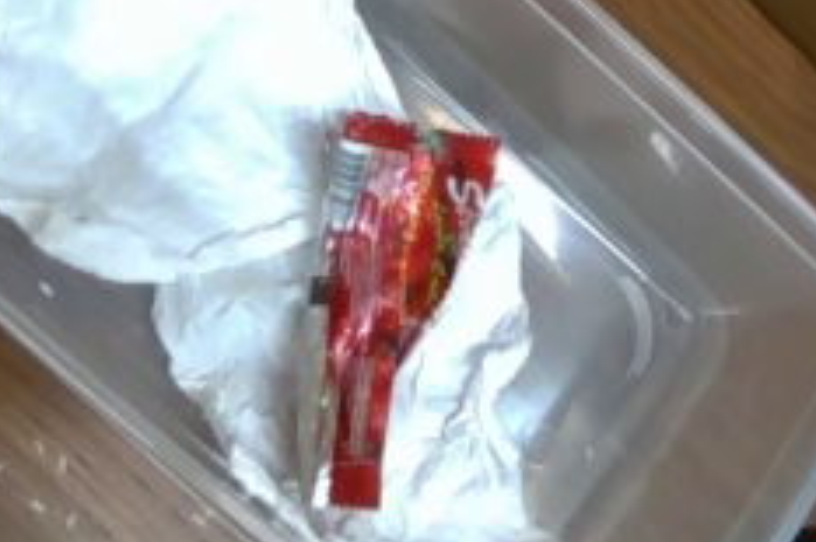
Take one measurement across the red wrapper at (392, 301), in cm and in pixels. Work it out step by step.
Actual span: about 13.2 cm
Edge pixels: (360, 508), (420, 128)
Span in the image = sqrt((420 - 360)^2 + (508 - 128)^2) = 385 px
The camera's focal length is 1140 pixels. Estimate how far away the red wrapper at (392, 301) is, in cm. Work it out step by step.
Depth = focal length * actual span / span in the image = 1140 * 13.2 / 385 = 39.1 cm
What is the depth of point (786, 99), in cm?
48.5
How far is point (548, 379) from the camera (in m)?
0.436
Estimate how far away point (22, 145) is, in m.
0.391
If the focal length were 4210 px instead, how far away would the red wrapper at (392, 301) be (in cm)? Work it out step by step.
Depth = focal length * actual span / span in the image = 4210 * 13.2 / 385 = 144.3 cm
